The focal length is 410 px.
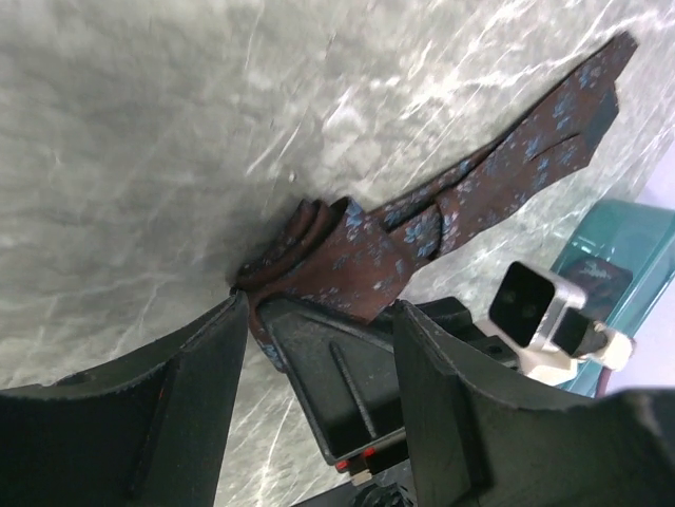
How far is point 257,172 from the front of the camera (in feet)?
0.555

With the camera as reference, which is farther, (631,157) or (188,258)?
(631,157)

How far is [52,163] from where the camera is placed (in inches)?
4.82

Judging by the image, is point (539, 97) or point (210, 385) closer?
point (210, 385)

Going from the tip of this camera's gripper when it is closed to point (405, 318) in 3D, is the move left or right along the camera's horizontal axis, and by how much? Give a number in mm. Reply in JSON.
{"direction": "right", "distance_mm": 27}

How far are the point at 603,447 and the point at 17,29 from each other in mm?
147

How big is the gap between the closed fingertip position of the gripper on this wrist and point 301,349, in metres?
0.037

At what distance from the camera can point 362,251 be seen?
0.181 meters

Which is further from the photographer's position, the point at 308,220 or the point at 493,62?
the point at 493,62

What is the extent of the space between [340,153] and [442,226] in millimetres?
84

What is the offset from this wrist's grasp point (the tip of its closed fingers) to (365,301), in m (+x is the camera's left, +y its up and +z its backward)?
(-0.019, -0.003, -0.038)

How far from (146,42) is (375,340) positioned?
0.458ft

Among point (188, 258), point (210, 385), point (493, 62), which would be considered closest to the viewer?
point (210, 385)

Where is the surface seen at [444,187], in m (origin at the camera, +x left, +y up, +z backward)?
(-0.065, 0.041, -0.246)

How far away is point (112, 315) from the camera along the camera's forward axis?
0.158 m

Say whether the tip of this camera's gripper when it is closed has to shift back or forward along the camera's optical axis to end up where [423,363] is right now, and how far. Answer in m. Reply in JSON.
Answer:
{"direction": "back", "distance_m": 0.050}

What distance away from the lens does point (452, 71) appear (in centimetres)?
21.5

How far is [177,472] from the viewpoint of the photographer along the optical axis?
86 millimetres

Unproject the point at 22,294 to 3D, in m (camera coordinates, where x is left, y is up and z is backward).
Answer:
(0.103, -0.012, -0.134)

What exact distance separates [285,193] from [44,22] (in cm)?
9.9

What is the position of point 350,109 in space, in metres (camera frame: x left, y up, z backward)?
(-0.007, 0.065, -0.184)

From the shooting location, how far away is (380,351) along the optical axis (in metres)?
0.185

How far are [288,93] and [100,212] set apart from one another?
81 mm

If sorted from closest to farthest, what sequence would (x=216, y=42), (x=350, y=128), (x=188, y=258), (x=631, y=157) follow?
1. (x=216, y=42)
2. (x=188, y=258)
3. (x=350, y=128)
4. (x=631, y=157)

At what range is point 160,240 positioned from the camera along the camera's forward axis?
6.16 inches

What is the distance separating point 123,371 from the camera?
3.17 inches

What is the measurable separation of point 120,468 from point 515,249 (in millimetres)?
375
